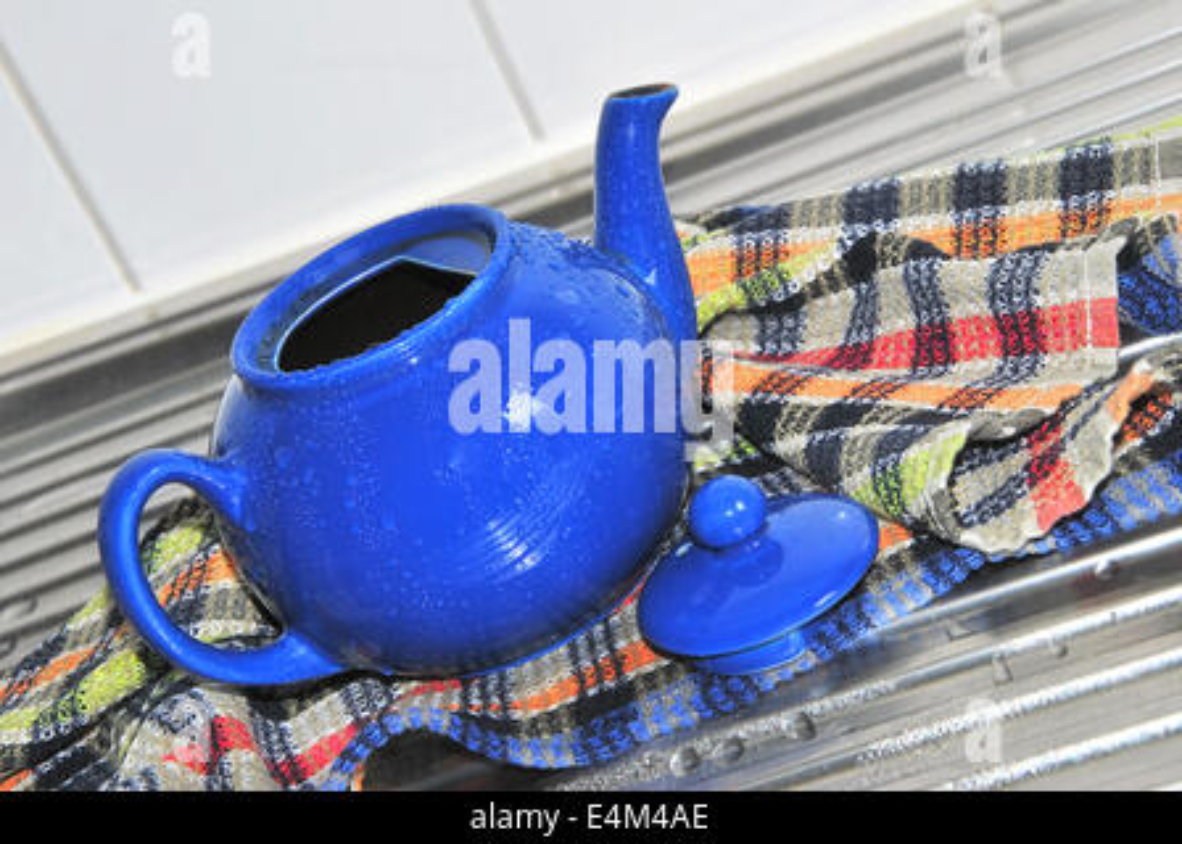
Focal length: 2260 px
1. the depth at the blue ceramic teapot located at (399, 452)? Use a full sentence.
The range from the camera to the blue ceramic teapot located at (399, 452) is 0.661m.
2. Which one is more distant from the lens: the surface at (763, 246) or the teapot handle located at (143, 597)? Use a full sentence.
For the surface at (763, 246) versus the teapot handle located at (143, 597), the deeper object is the surface at (763, 246).
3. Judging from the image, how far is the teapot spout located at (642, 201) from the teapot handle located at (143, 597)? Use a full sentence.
The Euclidean distance from the teapot spout located at (642, 201) to the teapot handle located at (143, 597) measures 0.203m.
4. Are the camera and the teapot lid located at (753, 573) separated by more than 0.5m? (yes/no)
Yes.
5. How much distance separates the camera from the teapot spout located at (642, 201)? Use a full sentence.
The teapot spout located at (642, 201) sits 0.735m from the camera.
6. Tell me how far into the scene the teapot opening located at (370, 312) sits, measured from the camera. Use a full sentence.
From the lens, the teapot opening located at (370, 312) is about 0.718m away.
